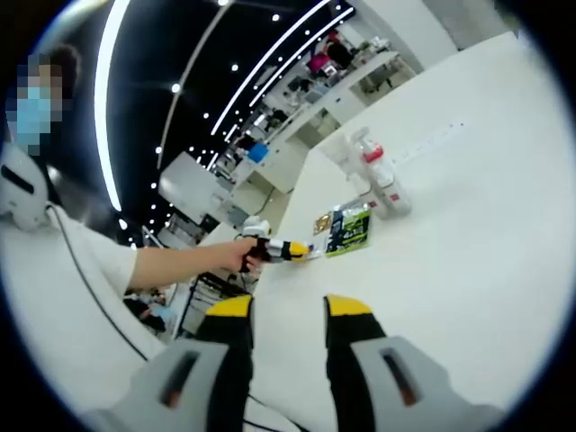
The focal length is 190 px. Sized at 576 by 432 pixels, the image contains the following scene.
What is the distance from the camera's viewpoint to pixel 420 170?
33.3 centimetres

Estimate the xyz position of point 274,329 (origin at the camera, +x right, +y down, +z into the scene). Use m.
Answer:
(-0.036, 0.276, 0.388)

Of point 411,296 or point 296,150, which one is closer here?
point 411,296

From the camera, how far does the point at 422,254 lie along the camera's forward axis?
0.239 m

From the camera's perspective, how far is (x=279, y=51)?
4.231 m

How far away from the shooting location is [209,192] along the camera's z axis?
436.6 cm

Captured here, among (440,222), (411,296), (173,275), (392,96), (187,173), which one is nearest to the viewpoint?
(411,296)

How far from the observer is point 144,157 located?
2.886m

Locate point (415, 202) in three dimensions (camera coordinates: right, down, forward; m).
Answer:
(0.244, -0.023, 0.306)

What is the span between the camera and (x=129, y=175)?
8.835 ft

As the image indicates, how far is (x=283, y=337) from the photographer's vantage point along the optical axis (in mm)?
349

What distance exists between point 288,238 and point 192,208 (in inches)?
174.40

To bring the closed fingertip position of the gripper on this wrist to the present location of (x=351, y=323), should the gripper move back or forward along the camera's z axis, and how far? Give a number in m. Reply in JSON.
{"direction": "back", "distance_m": 0.050}

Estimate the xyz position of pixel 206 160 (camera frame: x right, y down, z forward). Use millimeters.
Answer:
(-2311, -1496, 4776)

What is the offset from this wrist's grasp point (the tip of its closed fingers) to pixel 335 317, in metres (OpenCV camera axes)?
(0.012, -0.002, -0.043)

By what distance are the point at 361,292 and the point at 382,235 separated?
11.7cm

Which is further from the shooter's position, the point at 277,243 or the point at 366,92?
the point at 366,92

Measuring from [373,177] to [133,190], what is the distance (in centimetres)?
470.0

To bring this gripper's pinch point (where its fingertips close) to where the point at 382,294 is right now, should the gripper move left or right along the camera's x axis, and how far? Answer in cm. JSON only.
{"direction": "right", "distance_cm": 13.7}

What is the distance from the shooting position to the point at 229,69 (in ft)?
10.612

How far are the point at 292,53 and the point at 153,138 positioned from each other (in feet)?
15.810

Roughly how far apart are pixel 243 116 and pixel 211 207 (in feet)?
9.886

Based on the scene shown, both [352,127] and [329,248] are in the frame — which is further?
[352,127]

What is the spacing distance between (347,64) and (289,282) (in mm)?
4224

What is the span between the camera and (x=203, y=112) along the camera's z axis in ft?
12.908

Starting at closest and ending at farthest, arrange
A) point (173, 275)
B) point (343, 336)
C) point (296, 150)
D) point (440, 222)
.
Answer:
point (343, 336)
point (440, 222)
point (173, 275)
point (296, 150)

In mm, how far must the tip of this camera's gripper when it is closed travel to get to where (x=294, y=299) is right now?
319
